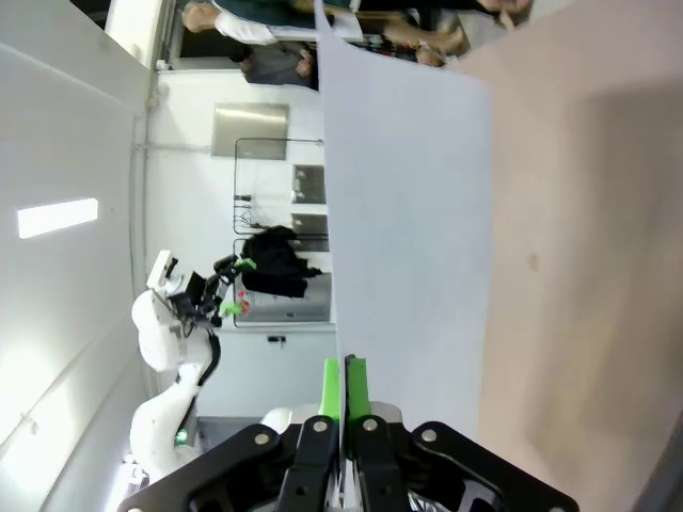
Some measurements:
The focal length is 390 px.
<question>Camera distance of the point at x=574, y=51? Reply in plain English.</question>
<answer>As far as I can tell, the point at x=574, y=51 is 24cm from the camera.</answer>
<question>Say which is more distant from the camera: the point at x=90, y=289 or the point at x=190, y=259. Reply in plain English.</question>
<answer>Between the point at x=90, y=289 and the point at x=190, y=259, the one lying at greater depth is the point at x=190, y=259.</answer>
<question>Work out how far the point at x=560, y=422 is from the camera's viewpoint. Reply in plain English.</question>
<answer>The point at x=560, y=422 sits 27cm from the camera.</answer>
